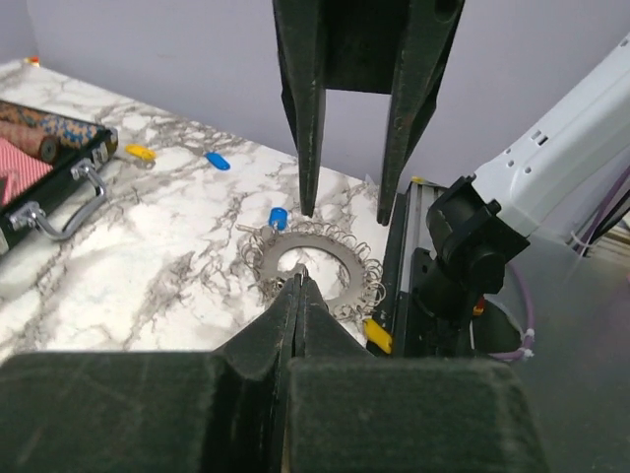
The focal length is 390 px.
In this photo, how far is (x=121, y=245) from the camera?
403mm

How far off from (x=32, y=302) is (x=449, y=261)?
369 mm

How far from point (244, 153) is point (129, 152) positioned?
169 millimetres

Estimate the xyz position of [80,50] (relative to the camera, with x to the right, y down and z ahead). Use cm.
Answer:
(-43.4, -34.8, 69.7)

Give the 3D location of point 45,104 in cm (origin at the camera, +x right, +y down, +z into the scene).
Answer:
(-41.8, -20.9, 58.5)

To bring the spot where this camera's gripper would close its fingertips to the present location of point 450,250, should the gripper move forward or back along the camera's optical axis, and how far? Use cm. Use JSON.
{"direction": "forward", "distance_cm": 20.2}

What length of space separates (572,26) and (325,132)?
37.6 centimetres

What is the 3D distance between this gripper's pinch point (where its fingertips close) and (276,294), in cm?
25.6

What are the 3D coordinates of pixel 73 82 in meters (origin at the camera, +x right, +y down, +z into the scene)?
(-0.428, -0.278, 0.668)

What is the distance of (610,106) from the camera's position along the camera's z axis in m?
0.27

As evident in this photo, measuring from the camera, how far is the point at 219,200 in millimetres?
506

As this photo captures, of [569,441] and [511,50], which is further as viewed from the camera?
[511,50]

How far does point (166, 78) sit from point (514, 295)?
66.5cm

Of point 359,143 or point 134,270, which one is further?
point 359,143

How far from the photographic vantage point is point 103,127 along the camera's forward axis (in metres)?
0.49

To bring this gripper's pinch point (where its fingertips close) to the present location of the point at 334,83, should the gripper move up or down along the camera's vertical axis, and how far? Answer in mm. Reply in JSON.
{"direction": "up", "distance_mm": 99}

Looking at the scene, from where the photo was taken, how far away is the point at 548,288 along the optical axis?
21.07 inches

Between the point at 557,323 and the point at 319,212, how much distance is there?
1.111ft

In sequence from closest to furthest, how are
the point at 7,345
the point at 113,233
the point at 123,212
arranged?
the point at 7,345 < the point at 113,233 < the point at 123,212

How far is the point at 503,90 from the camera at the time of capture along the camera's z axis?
567 mm

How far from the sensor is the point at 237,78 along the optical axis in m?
0.65

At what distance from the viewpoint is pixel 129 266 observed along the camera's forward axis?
0.38 m

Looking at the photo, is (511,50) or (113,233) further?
(511,50)

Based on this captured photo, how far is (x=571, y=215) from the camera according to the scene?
0.64m

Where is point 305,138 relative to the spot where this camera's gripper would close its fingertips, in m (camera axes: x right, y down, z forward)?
(0.002, -0.059, 0.000)

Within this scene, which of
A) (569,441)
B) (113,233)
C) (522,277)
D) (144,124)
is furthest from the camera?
(144,124)

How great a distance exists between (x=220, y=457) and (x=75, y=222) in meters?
0.44
